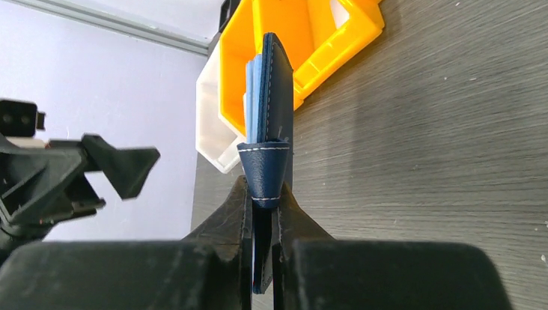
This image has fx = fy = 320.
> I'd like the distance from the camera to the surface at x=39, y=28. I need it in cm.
73.4 cm.
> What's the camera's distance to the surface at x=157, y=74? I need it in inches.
33.7 in.
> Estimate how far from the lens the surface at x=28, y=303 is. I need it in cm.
3.0 cm.
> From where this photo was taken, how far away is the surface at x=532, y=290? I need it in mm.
185 mm.
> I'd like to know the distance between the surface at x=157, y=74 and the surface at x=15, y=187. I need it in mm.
638 mm.
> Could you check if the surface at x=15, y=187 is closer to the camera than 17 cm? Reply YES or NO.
NO.
